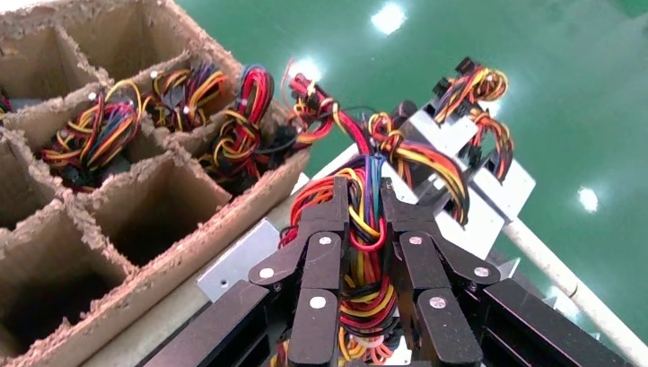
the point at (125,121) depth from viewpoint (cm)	32.8
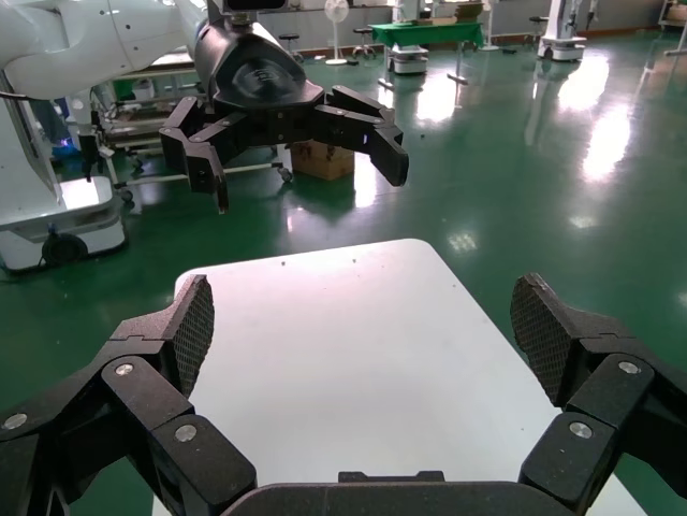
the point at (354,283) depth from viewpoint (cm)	89.5
